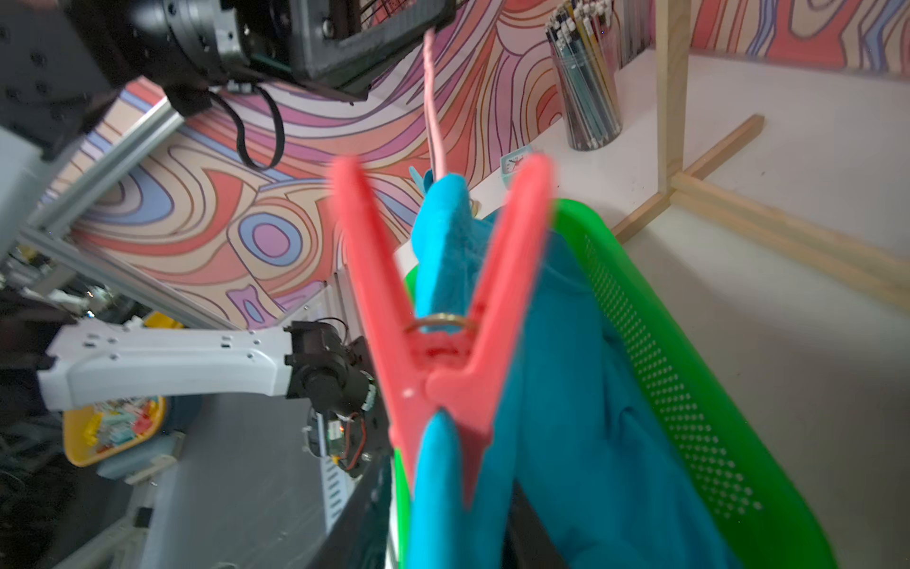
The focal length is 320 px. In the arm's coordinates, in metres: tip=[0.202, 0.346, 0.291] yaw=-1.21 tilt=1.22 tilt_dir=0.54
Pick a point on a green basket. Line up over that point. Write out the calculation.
Green basket: at (766, 522)
Where the gripper would land: (456, 468)
Gap right in the picture ≈ 0.118 m
Gap up in the picture ≈ 0.003 m
Picture right, in the arm's axes = (cos(yaw), sin(yaw)) = (cos(-1.21), sin(-1.21)) = (0.353, -0.936)
Picture up, in the arm's axes = (-sin(yaw), cos(yaw)) = (0.936, 0.353)
Move = gap right × picture right + gap up × picture up = 0.118 × (0.353, -0.936) + 0.003 × (0.936, 0.353) = (0.044, -0.109) m
New position = tip + move = (0.202, 0.346) + (0.044, -0.109) = (0.246, 0.237) m
Distance to move = √(0.044² + (-0.109)²) = 0.118 m
Lined up before the move (within 0.02 m)? 0.118 ≥ 0.02, so no
